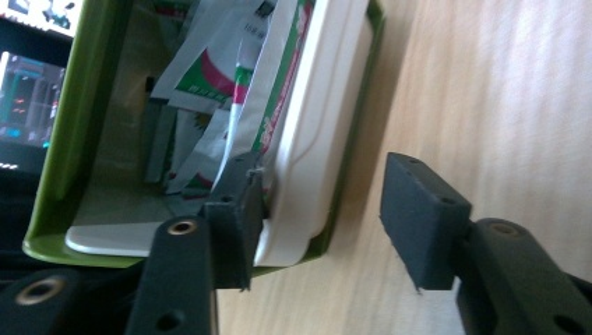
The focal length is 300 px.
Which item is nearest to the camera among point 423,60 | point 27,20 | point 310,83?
point 310,83

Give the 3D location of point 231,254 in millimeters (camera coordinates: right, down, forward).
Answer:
(-17, 22, 77)

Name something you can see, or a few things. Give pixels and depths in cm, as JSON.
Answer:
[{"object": "table", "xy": [504, 105], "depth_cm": 10.8}, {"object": "green box", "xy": [71, 133], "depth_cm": 10.6}, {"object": "white inner tray", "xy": [314, 140], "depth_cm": 11.0}]

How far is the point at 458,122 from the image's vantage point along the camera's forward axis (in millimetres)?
121

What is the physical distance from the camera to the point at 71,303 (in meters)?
0.052

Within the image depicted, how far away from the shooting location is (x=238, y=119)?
0.107 m

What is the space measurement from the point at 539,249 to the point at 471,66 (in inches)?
3.33

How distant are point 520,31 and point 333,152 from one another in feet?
0.263

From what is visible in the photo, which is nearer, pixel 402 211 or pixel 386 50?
pixel 402 211

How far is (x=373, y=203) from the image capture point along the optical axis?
15.0cm

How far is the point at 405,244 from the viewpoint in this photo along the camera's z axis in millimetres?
89

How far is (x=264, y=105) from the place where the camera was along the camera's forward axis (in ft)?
0.369

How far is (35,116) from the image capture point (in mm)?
1368

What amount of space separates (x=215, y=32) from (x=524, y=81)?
0.401 ft

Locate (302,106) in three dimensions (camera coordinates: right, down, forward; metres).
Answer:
(0.002, -0.021, 0.104)

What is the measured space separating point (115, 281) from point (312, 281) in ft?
0.422

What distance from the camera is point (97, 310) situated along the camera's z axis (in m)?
0.059

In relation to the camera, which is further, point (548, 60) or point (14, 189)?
point (14, 189)
